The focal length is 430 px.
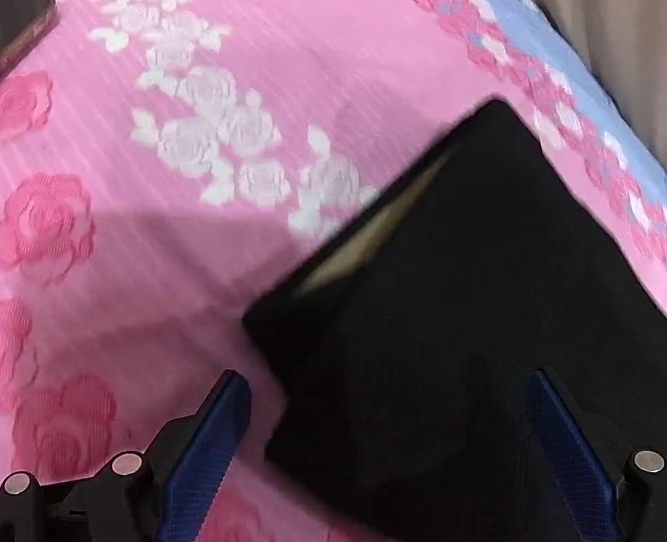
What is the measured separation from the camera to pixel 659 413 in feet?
0.627

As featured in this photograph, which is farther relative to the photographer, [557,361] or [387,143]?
[387,143]

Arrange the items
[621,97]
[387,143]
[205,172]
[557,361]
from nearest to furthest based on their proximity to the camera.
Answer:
[205,172], [557,361], [387,143], [621,97]

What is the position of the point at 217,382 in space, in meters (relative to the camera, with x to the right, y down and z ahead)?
(-0.031, 0.029, 0.108)

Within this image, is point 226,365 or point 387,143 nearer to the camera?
point 226,365

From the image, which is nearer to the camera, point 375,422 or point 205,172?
point 375,422

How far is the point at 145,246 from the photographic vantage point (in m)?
0.125

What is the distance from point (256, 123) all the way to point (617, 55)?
0.419 m

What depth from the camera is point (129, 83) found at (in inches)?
5.69

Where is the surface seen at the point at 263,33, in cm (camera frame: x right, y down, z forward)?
(-3.7, -11.5, 18.9)

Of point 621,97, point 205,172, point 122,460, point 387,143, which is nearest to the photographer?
point 122,460

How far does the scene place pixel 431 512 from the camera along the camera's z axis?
12.1 cm

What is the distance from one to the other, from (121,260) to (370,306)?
0.079 metres

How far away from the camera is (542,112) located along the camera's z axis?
289 mm

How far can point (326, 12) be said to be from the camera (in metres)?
0.219

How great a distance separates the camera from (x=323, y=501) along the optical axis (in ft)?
0.382

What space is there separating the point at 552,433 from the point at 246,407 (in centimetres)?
8.1

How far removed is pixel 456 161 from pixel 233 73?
0.331 feet

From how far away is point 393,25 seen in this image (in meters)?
0.244

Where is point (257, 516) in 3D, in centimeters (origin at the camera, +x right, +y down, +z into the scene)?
(-2.3, 6.9, 10.8)

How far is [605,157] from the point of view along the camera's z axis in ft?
1.048

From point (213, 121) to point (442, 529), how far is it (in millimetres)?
165

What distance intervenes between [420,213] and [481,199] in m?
0.030
